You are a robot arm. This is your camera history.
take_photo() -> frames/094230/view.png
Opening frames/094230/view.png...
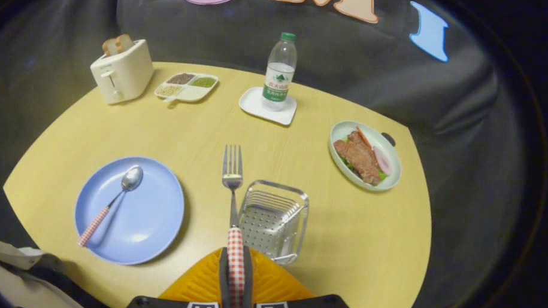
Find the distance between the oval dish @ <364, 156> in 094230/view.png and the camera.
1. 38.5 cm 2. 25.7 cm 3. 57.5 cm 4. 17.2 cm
1. 38.5 cm
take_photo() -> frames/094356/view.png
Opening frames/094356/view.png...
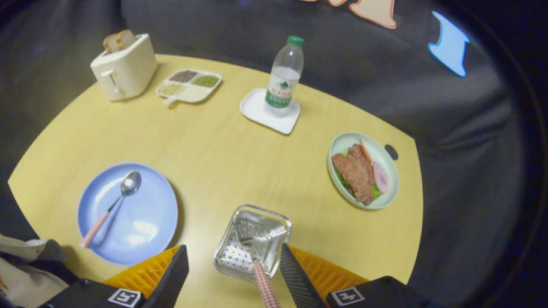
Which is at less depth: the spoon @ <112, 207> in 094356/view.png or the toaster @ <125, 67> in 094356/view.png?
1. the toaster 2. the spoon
2. the spoon
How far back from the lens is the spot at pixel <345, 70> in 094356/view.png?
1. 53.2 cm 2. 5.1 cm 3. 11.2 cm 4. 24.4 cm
1. 53.2 cm
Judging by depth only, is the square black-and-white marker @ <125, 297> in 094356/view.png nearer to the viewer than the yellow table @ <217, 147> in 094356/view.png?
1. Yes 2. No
1. Yes
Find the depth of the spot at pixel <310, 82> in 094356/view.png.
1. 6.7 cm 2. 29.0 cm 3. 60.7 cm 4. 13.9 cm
3. 60.7 cm
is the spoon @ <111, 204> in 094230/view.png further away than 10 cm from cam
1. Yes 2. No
1. Yes
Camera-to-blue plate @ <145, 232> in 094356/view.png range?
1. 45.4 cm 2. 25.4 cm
2. 25.4 cm
